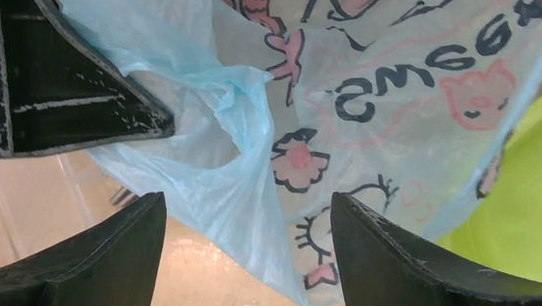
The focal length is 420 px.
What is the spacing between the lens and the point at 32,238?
16.26 inches

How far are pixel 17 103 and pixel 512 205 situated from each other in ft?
0.927

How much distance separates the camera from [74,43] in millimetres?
172

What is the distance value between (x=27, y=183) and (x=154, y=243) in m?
0.347

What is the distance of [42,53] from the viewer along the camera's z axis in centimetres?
17.2

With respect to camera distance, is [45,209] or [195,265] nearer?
[195,265]

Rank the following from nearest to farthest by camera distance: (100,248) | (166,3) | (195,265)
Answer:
1. (100,248)
2. (166,3)
3. (195,265)

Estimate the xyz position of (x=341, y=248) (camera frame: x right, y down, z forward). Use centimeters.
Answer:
(2.2, 3.0, 13.4)

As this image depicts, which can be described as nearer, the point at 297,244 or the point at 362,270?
the point at 362,270

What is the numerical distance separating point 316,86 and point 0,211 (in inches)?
14.21

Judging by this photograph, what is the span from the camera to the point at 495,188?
27.2 centimetres

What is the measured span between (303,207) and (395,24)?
0.140 m

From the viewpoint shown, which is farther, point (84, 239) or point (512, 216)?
point (512, 216)

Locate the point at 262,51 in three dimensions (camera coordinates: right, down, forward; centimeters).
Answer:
(-0.7, -7.6, 31.1)

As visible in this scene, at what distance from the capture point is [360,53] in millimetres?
290

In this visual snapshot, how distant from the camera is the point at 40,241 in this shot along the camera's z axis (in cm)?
40.9

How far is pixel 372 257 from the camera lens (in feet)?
0.334

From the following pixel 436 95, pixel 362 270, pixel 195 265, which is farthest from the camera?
pixel 195 265

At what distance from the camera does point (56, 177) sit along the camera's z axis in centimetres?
39.8

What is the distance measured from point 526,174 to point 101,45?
0.256 meters

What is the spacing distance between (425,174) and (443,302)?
206 millimetres

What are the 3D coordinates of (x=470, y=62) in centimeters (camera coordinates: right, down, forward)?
(12.1, -5.5, 25.8)

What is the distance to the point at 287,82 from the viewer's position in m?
0.300
